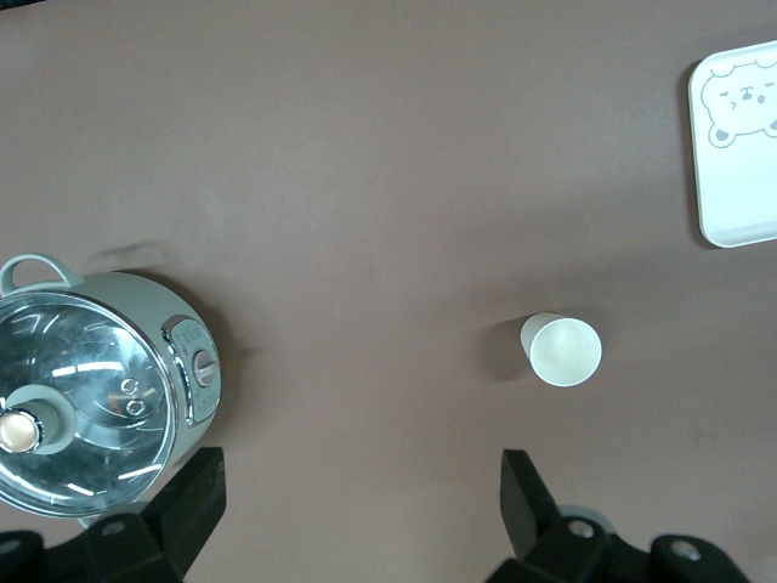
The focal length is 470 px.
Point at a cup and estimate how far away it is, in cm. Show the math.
Pixel: (562, 346)
Opposite edges: (552, 384), (567, 317)
Span in the image = sqrt((567 - 552)^2 + (384 - 317)^2) = 69 px
Physical span ≈ 7.7 cm
Depth = focal length * physical span / span in the image = 470 * 7.7 / 69 = 52.4 cm
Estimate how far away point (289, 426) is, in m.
0.615
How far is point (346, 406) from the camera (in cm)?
60.9
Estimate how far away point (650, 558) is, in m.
0.098
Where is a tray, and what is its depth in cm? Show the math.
Pixel: (732, 88)
Opposite edges: (732, 50), (732, 245)
Span in the image = 245 - 50 = 195 px
Physical span ≈ 22.2 cm
Depth = focal length * physical span / span in the image = 470 * 22.2 / 195 = 53.5 cm
